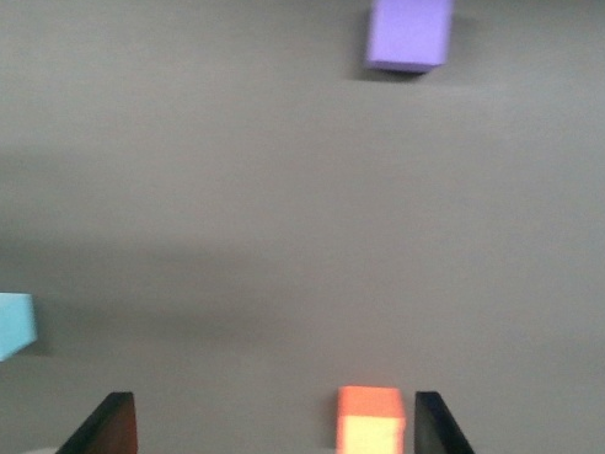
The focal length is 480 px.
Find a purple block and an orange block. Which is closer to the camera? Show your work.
Purple block: at (410, 20), depth ≈ 41.4 cm
Orange block: at (371, 420), depth ≈ 50.0 cm
Depths: 41.4 < 50.0
Answer: purple block
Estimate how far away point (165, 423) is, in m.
0.59
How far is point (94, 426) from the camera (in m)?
0.13
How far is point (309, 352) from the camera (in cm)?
55.3
